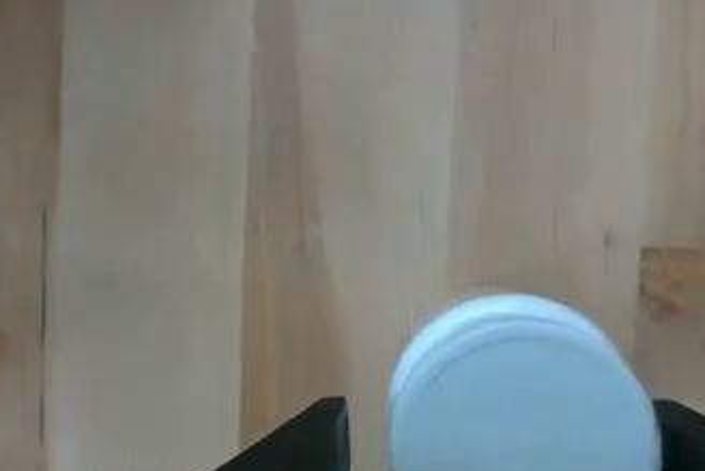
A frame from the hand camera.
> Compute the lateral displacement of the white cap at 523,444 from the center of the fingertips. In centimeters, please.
0.3 cm to the right
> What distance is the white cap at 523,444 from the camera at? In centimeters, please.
10.4 cm
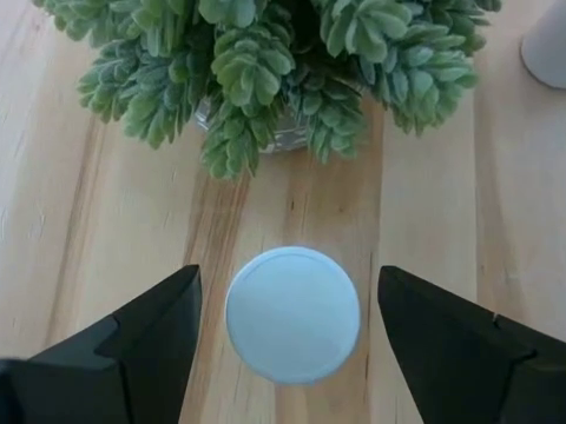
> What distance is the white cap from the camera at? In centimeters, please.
10.3 cm
